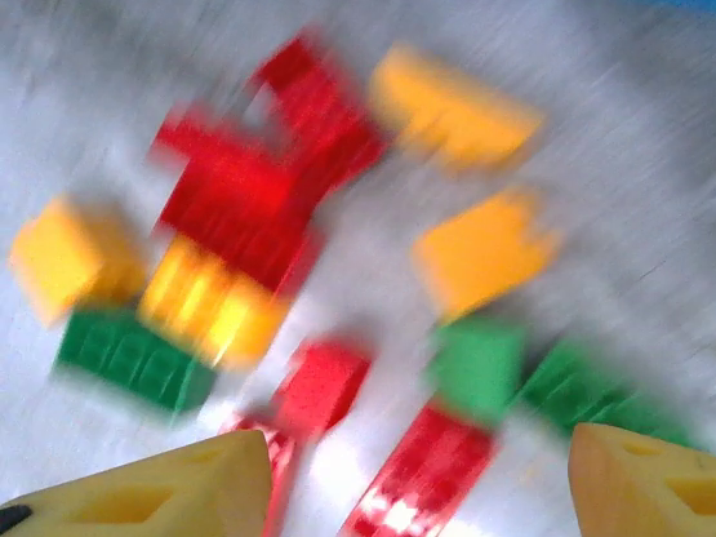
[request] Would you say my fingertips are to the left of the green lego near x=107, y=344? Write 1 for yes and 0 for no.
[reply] 0
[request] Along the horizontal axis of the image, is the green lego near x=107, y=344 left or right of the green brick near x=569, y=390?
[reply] left
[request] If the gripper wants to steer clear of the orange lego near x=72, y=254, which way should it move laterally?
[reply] right
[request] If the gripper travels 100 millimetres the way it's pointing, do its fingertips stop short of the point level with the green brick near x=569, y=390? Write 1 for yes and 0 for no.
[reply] 0
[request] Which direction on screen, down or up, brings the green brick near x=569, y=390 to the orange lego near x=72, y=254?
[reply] up
